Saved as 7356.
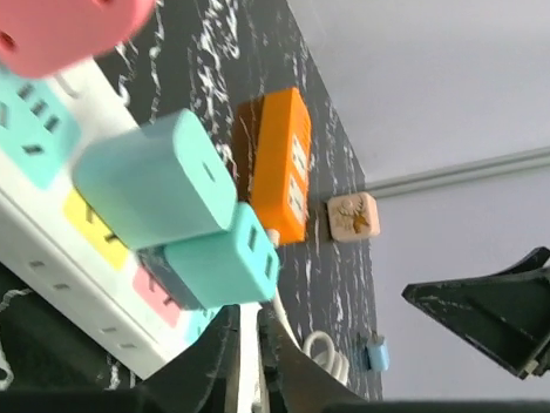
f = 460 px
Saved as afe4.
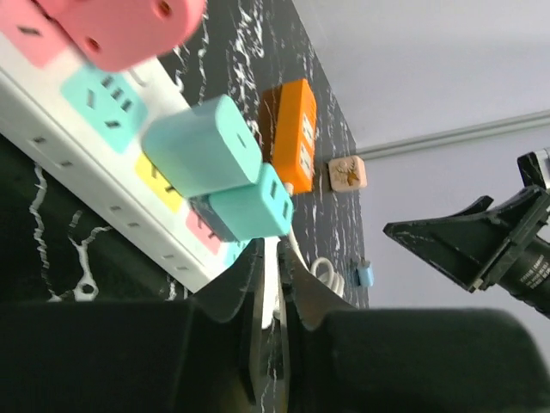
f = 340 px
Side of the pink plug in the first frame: left.
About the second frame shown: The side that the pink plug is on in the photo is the left.
